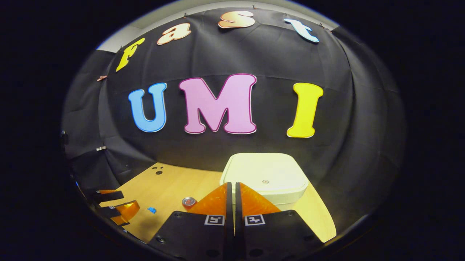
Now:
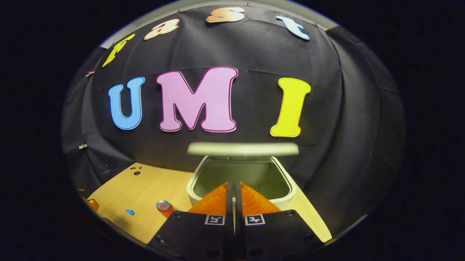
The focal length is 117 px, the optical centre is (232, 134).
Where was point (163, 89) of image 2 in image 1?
[186, 95]
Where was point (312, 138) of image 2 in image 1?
[325, 138]
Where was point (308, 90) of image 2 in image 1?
[321, 94]
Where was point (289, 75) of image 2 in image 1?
[303, 80]
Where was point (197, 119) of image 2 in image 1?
[220, 122]
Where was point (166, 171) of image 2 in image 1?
[188, 170]
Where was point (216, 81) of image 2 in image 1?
[237, 88]
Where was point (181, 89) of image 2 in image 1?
[204, 95]
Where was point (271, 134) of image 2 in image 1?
[288, 135]
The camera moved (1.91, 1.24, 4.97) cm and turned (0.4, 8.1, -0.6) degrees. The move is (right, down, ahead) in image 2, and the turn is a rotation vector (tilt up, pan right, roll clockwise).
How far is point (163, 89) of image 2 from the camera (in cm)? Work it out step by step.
Same point in image 1: (186, 95)
Lens distortion: too large to triangulate
Estimated depth ~ 41.2 cm
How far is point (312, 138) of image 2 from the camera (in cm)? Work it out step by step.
Same point in image 1: (325, 138)
Lens distortion: too large to triangulate
Estimated depth ~ 50.3 cm
